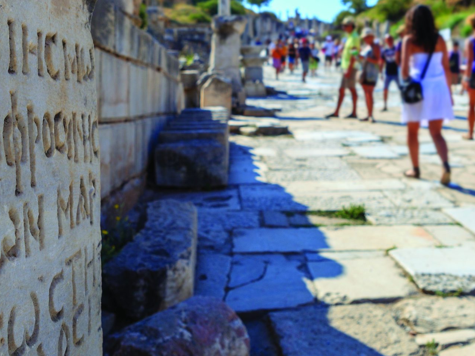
* **the large paving slab at x=329, y=238 len:** 1.5 metres
* **the large paving slab at x=329, y=238 distance from viewpoint:** 4.8 metres
